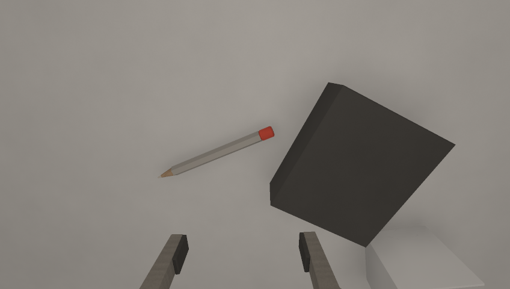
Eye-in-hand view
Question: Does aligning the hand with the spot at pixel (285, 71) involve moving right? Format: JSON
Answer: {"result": true}

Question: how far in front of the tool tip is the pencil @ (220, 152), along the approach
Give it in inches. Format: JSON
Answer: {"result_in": 3.2}

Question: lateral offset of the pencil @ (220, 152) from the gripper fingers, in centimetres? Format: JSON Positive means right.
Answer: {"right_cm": -2.5}

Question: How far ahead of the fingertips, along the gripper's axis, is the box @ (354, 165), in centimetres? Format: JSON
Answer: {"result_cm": 4.9}

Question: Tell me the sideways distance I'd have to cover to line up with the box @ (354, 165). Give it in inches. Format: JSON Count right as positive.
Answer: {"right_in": 3.2}

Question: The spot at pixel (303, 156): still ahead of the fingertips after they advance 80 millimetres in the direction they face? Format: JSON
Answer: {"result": false}

